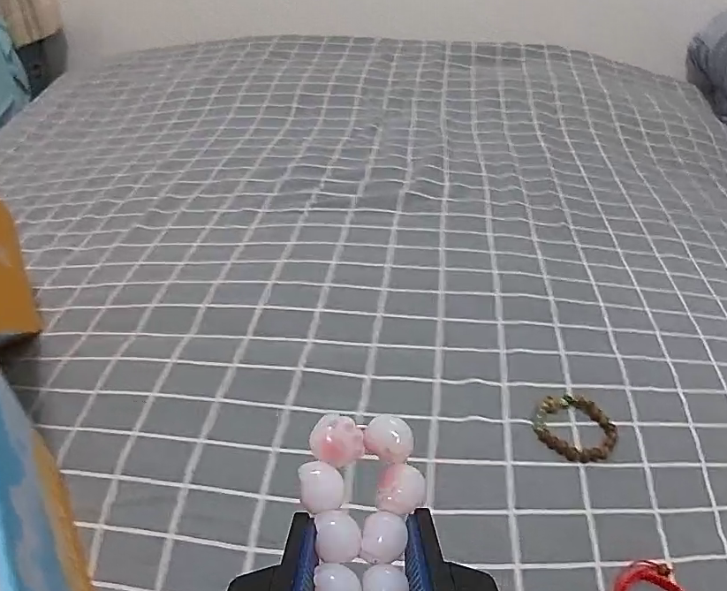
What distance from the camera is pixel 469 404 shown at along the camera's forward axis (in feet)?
1.200

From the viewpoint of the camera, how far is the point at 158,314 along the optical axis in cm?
45.0

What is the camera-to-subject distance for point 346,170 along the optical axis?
67.8 centimetres

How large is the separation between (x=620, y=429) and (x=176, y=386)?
32.2cm

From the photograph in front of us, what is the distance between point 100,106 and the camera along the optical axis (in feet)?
2.968

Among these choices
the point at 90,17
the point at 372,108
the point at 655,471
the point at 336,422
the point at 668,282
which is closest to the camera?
the point at 336,422

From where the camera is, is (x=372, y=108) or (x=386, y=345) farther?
(x=372, y=108)

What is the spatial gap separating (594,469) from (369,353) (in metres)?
0.185

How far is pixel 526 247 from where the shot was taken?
0.544 metres

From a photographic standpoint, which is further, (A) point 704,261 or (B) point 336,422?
(A) point 704,261

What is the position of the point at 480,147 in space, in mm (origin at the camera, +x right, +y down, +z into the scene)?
(165, -217, 749)

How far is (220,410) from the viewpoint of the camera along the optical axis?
1.176ft

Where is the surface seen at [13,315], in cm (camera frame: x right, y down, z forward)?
(-25.1, 0.3, 33.5)

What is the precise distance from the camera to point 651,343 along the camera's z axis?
0.423 metres

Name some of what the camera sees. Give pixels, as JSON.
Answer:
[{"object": "brown bracelet", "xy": [576, 429]}, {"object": "pink bead bracelet", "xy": [364, 502]}]

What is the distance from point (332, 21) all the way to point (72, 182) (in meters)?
0.639

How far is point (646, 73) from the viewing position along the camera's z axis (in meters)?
0.977

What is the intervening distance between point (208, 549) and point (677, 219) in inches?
25.72
